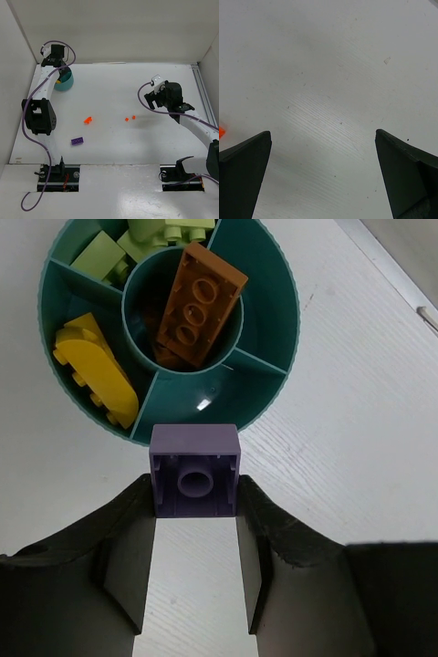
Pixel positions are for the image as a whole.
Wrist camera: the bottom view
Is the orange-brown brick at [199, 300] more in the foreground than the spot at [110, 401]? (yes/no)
Yes

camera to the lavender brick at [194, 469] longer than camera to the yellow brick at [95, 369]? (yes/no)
No

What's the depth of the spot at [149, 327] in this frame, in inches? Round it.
Around 9 inches

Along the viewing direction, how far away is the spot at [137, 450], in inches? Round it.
Around 12 inches

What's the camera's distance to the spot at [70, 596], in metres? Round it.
Around 0.06 metres

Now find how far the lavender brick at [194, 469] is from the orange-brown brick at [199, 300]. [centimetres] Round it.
Around 10 centimetres

